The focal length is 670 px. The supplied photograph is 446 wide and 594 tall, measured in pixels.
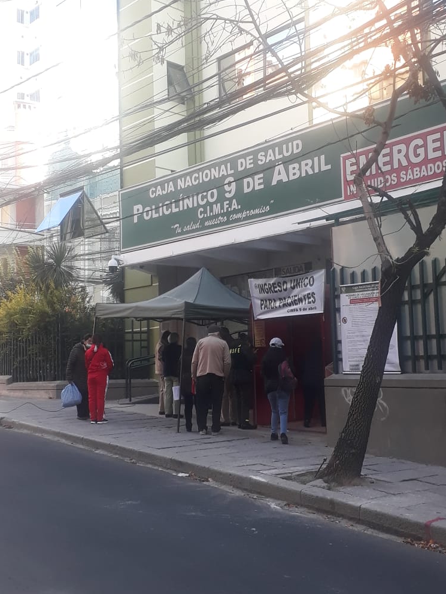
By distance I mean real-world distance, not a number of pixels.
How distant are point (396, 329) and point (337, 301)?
1.00 meters

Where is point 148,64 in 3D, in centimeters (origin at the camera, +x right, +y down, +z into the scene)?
(-197, -617, 1778)

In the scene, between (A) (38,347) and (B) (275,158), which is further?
(A) (38,347)

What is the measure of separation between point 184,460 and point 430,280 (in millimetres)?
4004

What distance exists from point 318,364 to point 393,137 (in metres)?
4.07

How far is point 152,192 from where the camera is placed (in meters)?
15.6

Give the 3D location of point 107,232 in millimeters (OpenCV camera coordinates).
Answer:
(-3322, -1859, 19253)

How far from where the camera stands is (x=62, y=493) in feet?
24.0

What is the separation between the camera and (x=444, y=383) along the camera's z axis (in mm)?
8346

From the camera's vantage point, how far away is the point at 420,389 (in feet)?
28.2

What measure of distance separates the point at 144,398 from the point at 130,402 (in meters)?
0.60

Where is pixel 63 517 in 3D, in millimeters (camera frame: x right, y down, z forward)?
(-1499, 2074, 6307)

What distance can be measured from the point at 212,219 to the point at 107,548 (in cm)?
959

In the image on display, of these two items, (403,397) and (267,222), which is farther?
(267,222)

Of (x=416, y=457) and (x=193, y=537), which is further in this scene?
(x=416, y=457)

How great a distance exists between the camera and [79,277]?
20579 mm

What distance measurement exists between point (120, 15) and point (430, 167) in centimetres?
1165

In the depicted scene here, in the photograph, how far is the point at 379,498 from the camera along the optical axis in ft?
22.4

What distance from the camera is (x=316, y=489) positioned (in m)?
7.26

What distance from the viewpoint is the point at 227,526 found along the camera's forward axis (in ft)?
20.5

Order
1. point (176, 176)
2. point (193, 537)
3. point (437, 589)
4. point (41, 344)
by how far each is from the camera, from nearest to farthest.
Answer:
point (437, 589)
point (193, 537)
point (176, 176)
point (41, 344)

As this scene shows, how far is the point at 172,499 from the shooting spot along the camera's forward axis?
727cm

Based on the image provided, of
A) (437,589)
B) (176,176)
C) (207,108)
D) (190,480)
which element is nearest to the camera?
(437,589)
